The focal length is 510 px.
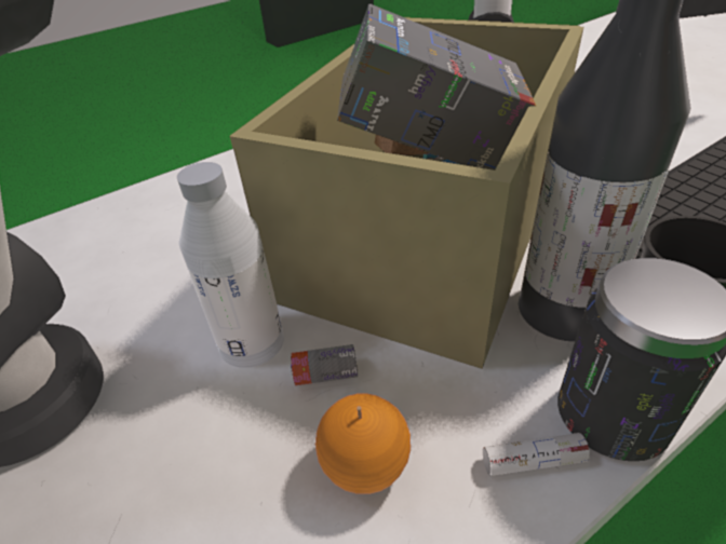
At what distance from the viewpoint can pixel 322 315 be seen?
453 millimetres

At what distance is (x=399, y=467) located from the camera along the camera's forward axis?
311 millimetres

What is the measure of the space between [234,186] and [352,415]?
1.361 ft

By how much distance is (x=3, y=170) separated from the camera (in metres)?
2.265

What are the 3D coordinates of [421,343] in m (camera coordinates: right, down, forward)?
(0.048, 0.059, 0.417)

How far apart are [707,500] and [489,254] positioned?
1.006 meters

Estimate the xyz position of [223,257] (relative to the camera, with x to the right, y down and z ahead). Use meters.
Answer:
(-0.096, -0.010, 0.343)

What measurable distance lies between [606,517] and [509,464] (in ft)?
0.227

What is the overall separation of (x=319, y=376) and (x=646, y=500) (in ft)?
3.068

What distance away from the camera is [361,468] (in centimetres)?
30.0

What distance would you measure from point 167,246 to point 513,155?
392 mm

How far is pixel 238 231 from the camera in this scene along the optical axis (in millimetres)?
346

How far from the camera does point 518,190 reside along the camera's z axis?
334mm

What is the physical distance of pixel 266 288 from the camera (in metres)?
0.388

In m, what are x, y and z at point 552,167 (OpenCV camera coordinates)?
(0.129, -0.071, 0.350)

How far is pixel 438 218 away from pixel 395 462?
0.507 feet

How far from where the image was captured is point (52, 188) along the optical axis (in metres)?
2.107

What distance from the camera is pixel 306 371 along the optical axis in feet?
1.268
